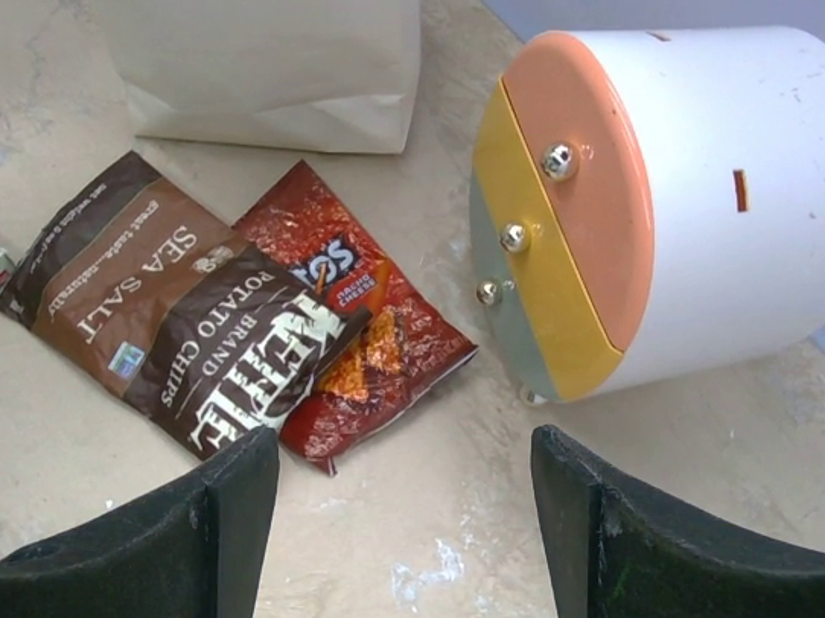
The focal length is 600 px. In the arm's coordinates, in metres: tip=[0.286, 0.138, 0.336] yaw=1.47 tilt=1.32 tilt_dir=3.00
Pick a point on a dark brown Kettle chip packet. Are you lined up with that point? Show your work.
Dark brown Kettle chip packet: at (194, 328)
Where the gripper would land if it went straight down: (355, 572)
Gap right in the picture ≈ -0.129 m
Gap up in the picture ≈ 0.168 m
Picture right, in the arm's axes = (cos(yaw), sin(yaw)) = (cos(1.47), sin(1.47)) = (0.101, 0.995)
Picture up, in the arm's axes = (-sin(yaw), cos(yaw)) = (-0.995, 0.101)
Move = gap right × picture right + gap up × picture up = -0.129 × (0.101, 0.995) + 0.168 × (-0.995, 0.101) = (-0.180, -0.111) m
New position = tip + move = (0.286, 0.138) + (-0.180, -0.111) = (0.106, 0.027) m
Length of the move = √((-0.180)² + (-0.111)²) = 0.211 m
Lined up (within 0.02 m)? 0.211 ≥ 0.02, so no
